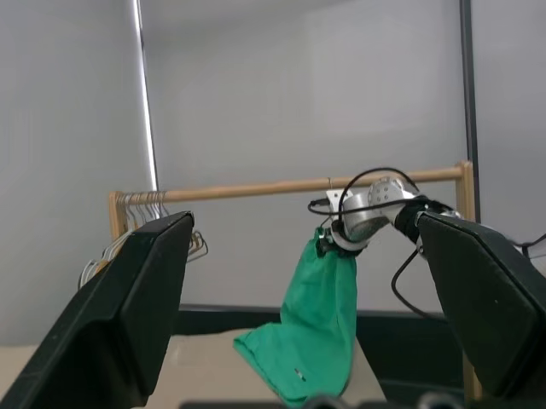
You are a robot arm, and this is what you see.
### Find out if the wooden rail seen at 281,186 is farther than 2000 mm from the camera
No.

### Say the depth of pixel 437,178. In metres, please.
Around 0.634 m.

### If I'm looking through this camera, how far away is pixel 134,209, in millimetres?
Around 779 mm.

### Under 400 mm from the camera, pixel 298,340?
No.

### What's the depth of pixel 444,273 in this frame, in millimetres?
Around 93 mm.

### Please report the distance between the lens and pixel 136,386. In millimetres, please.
Around 71 mm.

